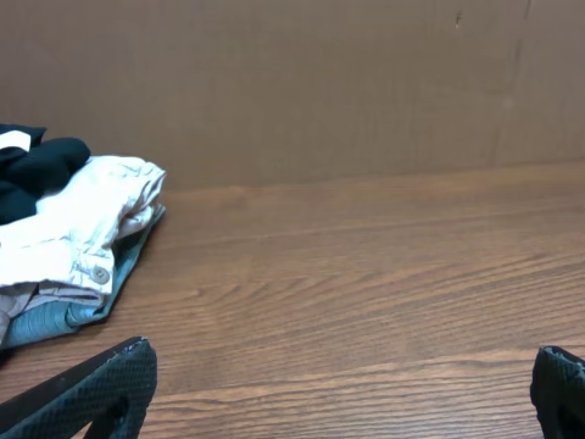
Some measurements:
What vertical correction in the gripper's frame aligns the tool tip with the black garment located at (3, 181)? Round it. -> 0.05 metres down
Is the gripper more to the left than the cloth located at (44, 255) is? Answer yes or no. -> no
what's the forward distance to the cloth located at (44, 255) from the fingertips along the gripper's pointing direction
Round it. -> roughly 0.20 metres
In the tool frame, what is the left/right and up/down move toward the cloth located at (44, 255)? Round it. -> 0.24 metres left and 0.09 metres down
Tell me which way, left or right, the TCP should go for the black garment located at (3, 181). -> left
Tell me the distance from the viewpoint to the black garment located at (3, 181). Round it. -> roughly 0.35 metres
